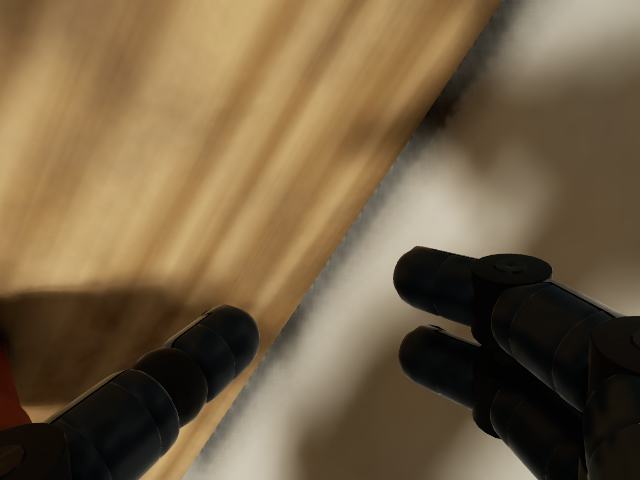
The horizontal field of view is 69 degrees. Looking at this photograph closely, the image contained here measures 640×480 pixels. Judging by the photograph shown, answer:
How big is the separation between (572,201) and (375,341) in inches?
7.06

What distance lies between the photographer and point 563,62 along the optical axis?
31.6cm

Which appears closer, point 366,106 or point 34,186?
point 34,186

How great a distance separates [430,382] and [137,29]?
0.232 meters

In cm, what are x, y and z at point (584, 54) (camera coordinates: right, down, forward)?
(17.3, -12.1, 30.7)

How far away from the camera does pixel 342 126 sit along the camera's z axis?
0.340 metres

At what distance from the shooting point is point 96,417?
0.085 metres

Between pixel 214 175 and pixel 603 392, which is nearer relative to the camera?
pixel 603 392

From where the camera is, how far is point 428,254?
0.367 ft

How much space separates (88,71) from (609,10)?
31.8cm

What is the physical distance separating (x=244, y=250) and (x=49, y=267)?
0.434 feet

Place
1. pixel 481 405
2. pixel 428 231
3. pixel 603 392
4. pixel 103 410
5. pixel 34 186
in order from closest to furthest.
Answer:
pixel 603 392
pixel 103 410
pixel 481 405
pixel 34 186
pixel 428 231

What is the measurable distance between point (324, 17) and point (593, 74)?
0.574 ft

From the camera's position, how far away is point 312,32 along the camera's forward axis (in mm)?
290

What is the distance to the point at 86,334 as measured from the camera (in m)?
0.346

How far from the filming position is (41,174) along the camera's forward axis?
0.268 meters

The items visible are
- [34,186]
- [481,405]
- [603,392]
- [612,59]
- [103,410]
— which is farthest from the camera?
[612,59]

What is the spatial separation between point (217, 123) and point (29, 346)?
0.206 metres

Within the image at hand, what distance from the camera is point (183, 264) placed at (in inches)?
13.70

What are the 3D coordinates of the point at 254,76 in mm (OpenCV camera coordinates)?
(-40, -101, 290)

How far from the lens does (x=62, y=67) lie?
0.242 metres

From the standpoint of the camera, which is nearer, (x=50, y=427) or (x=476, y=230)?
(x=50, y=427)

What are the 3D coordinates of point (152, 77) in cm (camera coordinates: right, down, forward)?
(-9.4, -9.1, 26.4)
